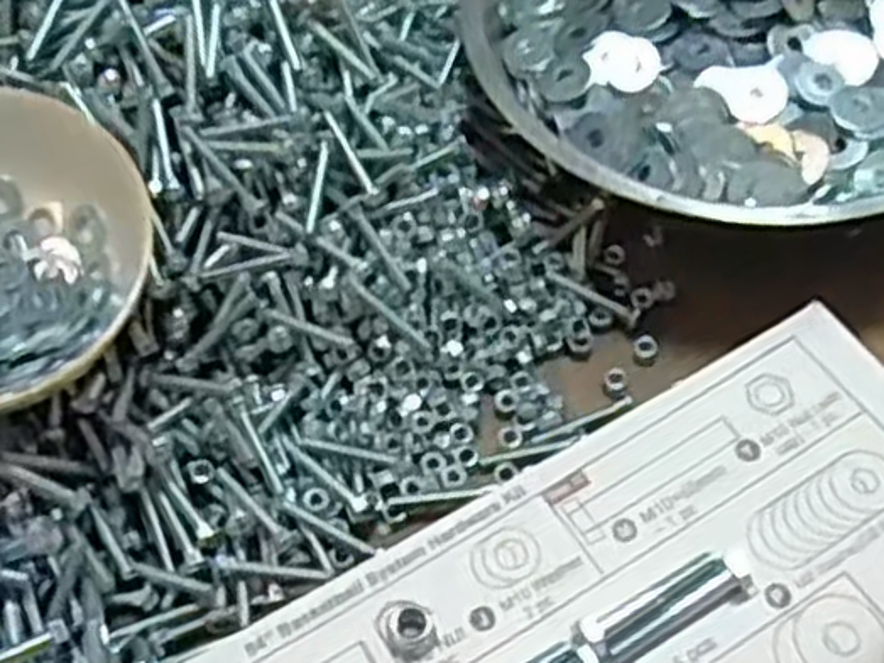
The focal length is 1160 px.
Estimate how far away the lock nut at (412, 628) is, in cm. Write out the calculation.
Endpoints: (407, 601), (408, 662)
Real size ~ 2.1 cm
Size in the image = sqrt((408 - 407)**2 + (662 - 601)**2) = 61 px
Depth = focal length * real size / size in the image = 1160 * 2.1 / 61 = 39.9 cm
